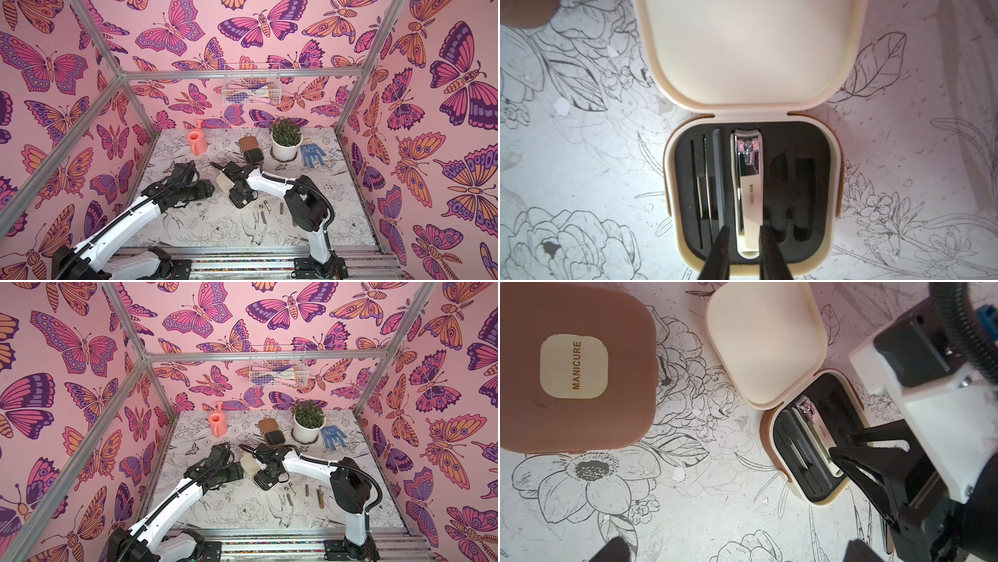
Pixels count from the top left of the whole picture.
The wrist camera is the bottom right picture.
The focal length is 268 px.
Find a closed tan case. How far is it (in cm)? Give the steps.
Location: (564, 366)
Edges: (565, 452), (568, 285)
Size in the image = sqrt((568 - 565)**2 + (452 - 285)**2) = 167 px
Actual size ~ 10.7 cm
Depth = focal length * actual size / size in the image = 268 * 10.7 / 167 = 17.2 cm
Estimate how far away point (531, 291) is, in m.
0.177
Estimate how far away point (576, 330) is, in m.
0.186
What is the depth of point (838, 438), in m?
0.277
